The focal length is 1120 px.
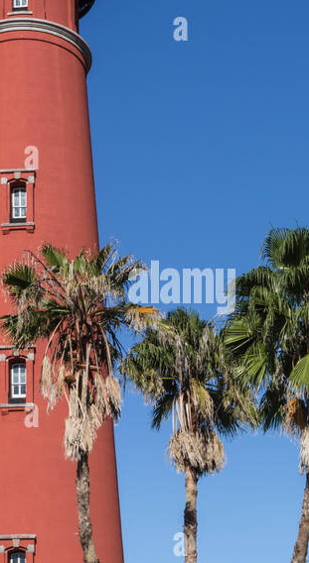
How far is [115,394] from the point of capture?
22.3 meters

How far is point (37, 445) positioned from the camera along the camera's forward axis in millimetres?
32840

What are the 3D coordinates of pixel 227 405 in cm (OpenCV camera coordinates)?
(165, 283, 2532)

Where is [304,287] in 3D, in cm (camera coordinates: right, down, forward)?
(322, 14, 2406)

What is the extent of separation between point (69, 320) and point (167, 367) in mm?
3756

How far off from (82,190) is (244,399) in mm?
14006

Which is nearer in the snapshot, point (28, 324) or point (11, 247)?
point (28, 324)

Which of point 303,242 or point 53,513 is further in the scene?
point 53,513

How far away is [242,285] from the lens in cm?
2504

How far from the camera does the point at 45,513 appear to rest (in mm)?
32398

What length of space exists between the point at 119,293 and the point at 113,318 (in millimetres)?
529

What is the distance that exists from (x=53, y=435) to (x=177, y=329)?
8.75m

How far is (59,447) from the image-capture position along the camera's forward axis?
33.0m

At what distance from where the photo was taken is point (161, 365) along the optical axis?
25582 millimetres

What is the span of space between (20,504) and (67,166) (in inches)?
430

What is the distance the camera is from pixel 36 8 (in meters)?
37.9

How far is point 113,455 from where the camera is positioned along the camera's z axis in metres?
34.3

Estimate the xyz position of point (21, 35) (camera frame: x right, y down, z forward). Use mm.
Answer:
(-4359, -8081, 37352)

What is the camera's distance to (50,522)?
1274 inches

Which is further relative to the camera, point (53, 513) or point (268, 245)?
point (53, 513)

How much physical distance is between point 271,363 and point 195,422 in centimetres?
259
